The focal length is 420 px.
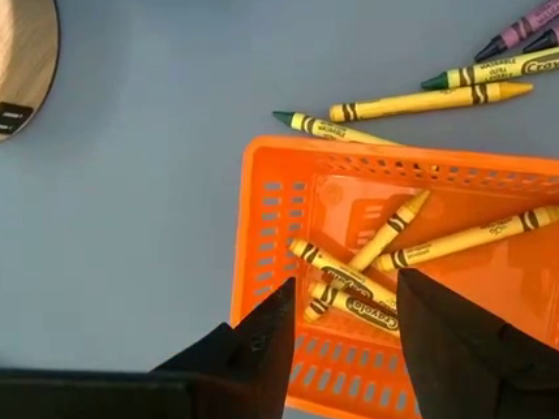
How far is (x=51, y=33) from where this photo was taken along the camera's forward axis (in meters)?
0.27

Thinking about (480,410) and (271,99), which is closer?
(480,410)

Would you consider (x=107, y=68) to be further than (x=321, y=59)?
Yes

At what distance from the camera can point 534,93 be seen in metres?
0.19

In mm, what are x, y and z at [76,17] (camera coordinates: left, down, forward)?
(129, -122, 274)

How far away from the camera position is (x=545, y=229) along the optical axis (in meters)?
0.19

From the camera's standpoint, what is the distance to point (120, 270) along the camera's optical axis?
27.9cm

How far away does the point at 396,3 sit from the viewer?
20.5cm

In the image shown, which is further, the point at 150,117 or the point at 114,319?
the point at 114,319

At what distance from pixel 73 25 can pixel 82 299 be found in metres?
0.18

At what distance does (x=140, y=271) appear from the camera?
274 millimetres

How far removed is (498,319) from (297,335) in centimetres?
16.2

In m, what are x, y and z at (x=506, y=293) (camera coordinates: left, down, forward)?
(-0.109, 0.040, 0.196)

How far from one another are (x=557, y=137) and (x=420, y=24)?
8.3cm

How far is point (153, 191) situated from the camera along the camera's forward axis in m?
0.27

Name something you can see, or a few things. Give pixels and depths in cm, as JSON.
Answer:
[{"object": "orange tray", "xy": [266, 225], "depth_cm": 19.5}]

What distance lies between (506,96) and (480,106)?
1.2 cm

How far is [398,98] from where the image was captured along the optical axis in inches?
7.92
